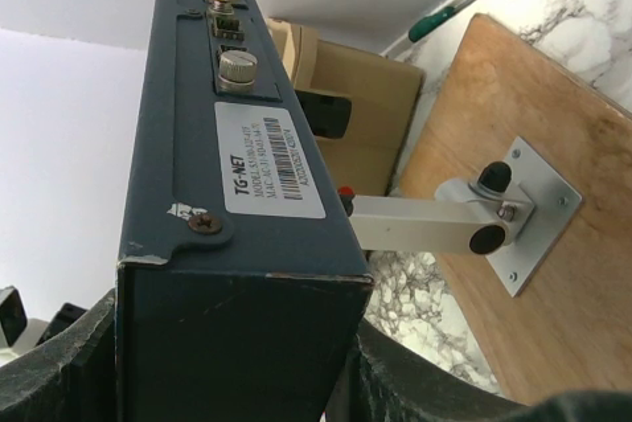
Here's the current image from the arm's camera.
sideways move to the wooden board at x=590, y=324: 234 millimetres to the right
